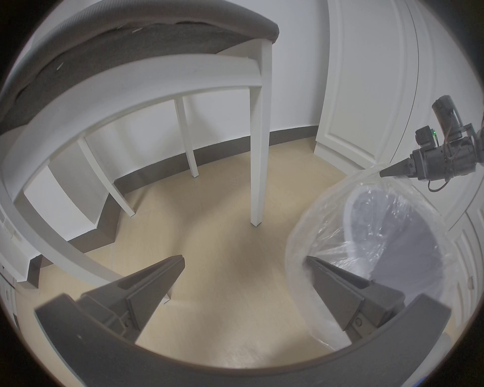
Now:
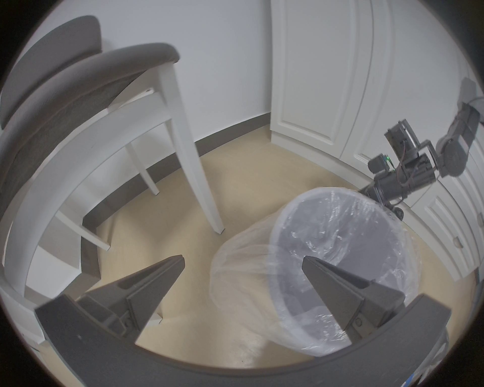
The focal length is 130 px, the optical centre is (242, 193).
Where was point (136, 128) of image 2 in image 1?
[235, 80]
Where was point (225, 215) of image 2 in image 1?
[263, 210]
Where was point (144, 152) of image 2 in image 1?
[193, 134]
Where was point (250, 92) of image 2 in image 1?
[301, 102]
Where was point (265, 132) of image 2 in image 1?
[309, 143]
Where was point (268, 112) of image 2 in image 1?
[315, 124]
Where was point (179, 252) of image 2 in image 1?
[208, 235]
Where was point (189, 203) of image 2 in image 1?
[228, 191]
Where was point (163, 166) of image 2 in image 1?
[207, 153]
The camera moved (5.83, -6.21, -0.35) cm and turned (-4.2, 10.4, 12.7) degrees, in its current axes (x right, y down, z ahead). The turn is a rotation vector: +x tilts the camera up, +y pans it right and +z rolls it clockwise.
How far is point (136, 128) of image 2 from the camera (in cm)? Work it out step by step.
In image 1: (235, 80)
Lens distortion: too large to triangulate
Estimated depth ≈ 11.1 cm
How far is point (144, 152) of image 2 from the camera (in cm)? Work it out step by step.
In image 1: (193, 134)
Lens distortion: too large to triangulate
Estimated depth ≈ 48.1 cm
